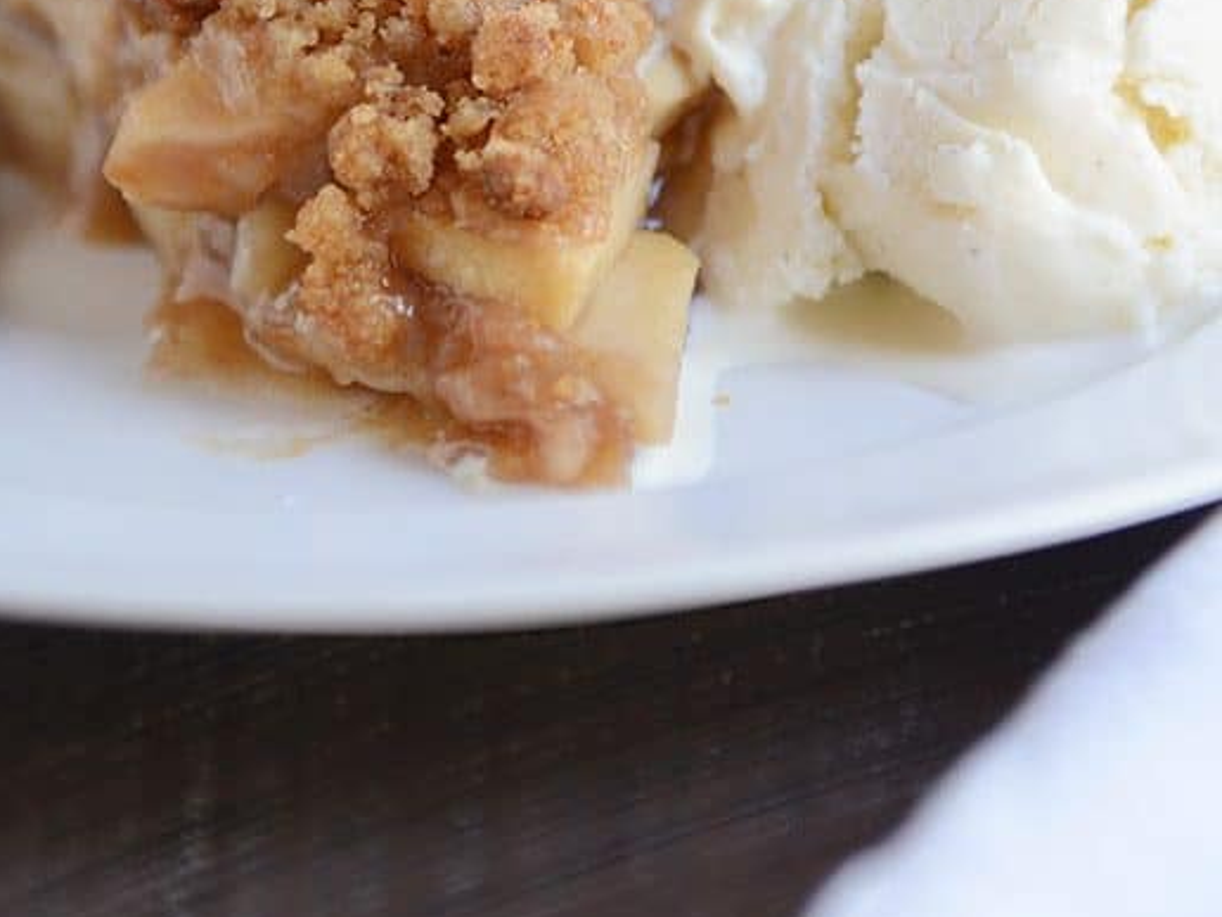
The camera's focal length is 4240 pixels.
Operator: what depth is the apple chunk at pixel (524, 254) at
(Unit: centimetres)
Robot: 42.2 centimetres or so.
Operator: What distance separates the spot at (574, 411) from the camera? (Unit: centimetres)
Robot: Depth: 41.5 centimetres.
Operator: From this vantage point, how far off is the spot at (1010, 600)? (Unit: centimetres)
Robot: Depth: 41.8 centimetres.
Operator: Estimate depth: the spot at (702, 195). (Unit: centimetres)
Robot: I'd estimate 45.1 centimetres.
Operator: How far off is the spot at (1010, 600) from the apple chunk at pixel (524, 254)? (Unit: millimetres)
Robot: Around 59 millimetres, point to point.
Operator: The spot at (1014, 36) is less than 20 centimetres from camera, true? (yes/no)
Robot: No.
